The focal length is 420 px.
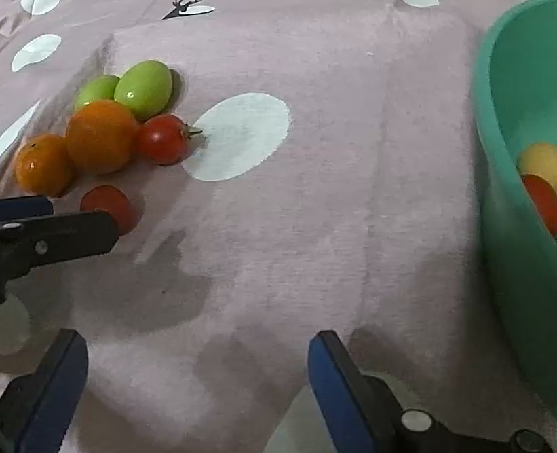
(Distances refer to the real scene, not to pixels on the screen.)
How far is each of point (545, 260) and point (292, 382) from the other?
0.326 feet

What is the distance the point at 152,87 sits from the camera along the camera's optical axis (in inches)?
9.99

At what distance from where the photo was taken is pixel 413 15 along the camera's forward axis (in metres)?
0.227

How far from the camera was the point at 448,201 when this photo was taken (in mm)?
148

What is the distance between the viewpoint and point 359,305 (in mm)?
151

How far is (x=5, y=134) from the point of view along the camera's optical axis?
0.293 metres

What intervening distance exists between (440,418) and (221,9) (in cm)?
35.8

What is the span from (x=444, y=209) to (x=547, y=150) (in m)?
0.070

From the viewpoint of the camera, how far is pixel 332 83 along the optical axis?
23.4cm

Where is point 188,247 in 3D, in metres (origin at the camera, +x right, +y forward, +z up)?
(-0.043, 0.197, -0.010)

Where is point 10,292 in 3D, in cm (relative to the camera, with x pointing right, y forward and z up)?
(-15.6, 20.6, -3.9)

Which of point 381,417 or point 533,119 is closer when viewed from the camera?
point 381,417

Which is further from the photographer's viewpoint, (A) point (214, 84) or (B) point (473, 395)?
(A) point (214, 84)

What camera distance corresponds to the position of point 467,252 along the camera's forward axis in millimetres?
132

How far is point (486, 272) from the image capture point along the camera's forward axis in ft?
0.429

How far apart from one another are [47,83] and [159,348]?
0.929 feet

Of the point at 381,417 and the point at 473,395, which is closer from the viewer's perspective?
the point at 381,417

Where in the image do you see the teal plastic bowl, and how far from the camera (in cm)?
(532, 264), 8.6 cm
